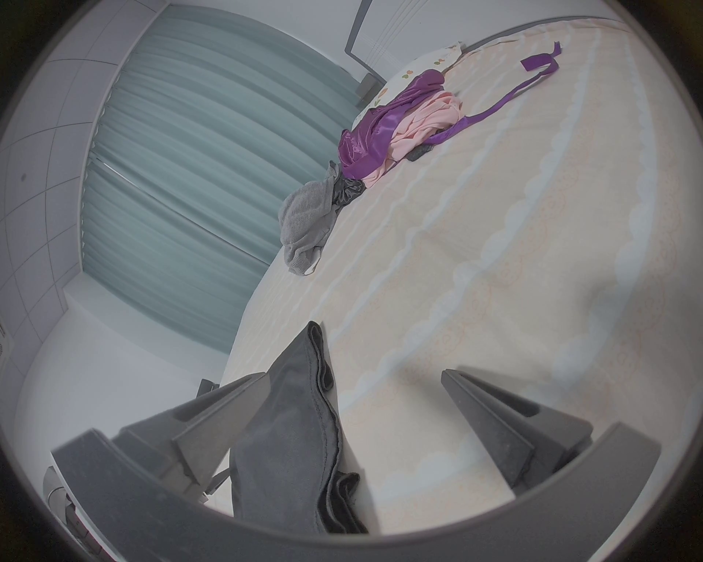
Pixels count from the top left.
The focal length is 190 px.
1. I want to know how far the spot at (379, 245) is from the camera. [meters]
0.223 meters
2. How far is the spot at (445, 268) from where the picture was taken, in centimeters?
13.1 centimeters
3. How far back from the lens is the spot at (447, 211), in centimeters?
15.4 centimeters
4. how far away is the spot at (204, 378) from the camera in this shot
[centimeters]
182.5 centimeters
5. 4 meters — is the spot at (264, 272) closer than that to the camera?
yes
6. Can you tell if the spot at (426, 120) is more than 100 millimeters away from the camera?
yes
